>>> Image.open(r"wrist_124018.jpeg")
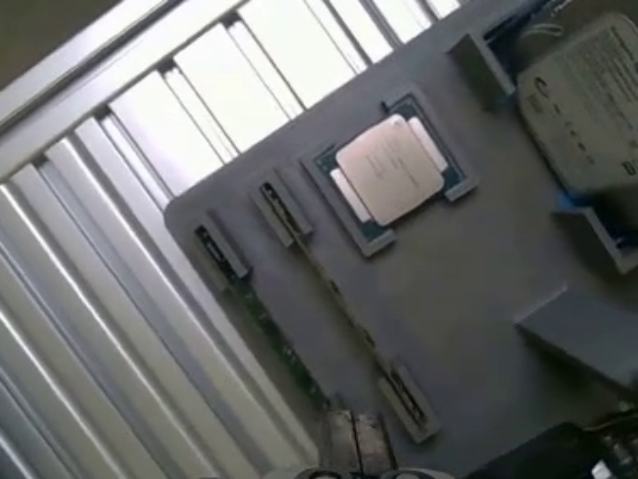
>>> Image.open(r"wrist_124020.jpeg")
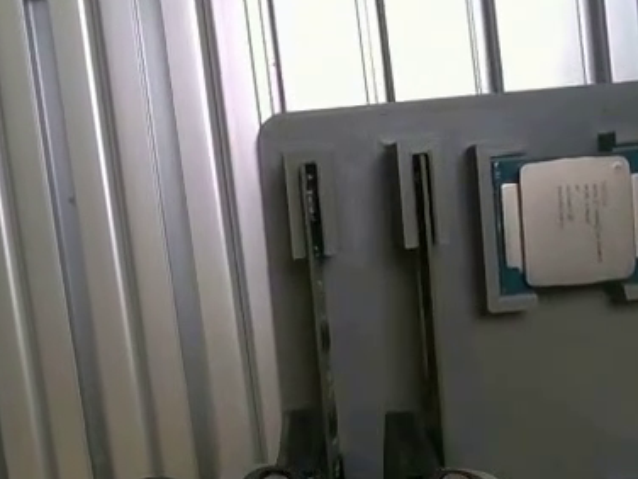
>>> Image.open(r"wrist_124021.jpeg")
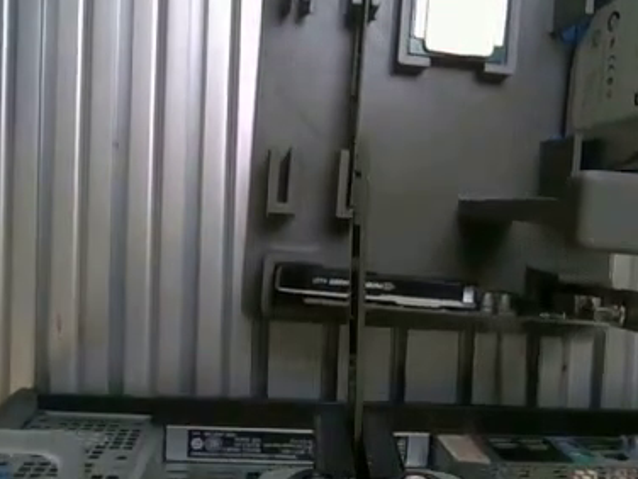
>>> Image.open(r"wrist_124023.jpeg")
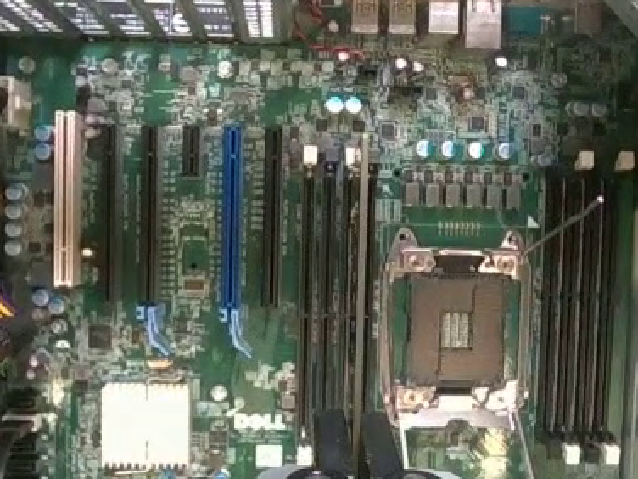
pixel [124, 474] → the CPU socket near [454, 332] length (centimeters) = 18.7
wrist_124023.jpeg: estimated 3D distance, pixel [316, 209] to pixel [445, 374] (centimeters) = 10.9
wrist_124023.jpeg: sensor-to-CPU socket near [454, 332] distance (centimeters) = 35.1
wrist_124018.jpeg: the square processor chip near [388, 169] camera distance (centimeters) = 31.4
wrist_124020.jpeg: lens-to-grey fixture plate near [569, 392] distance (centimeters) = 24.3
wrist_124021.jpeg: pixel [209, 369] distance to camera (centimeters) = 36.9
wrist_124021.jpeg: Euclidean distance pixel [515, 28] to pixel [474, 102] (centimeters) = 4.4
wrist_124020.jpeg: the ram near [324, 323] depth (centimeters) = 23.3
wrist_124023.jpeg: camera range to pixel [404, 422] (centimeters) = 34.8
